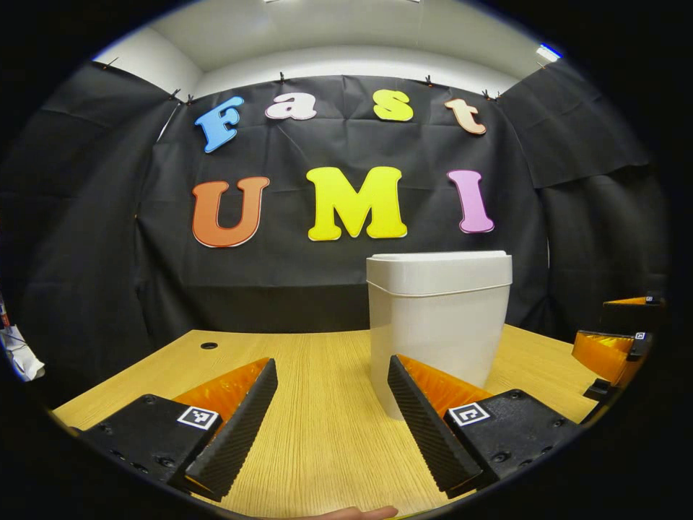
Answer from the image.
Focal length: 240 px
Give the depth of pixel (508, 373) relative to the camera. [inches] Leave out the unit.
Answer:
12.8
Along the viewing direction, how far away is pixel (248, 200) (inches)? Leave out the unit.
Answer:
26.5
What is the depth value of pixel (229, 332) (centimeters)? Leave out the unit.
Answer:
62.7
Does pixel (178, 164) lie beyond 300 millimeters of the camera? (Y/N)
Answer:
Y
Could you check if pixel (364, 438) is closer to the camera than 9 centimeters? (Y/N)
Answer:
N
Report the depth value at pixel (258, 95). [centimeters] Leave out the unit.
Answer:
70.3
